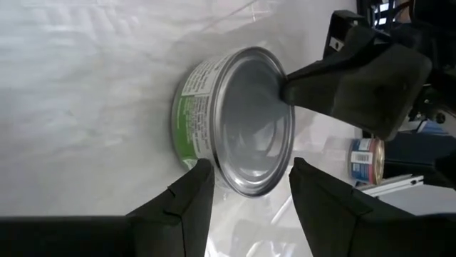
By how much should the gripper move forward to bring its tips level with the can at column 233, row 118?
about 0.6 inches
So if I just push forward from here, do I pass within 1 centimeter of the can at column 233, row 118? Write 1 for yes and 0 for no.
0
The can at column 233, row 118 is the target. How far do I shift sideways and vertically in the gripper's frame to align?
0.3 inches left; 0.8 inches up
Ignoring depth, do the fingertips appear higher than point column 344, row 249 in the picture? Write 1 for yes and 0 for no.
1
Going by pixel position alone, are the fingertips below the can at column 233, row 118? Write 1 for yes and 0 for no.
1
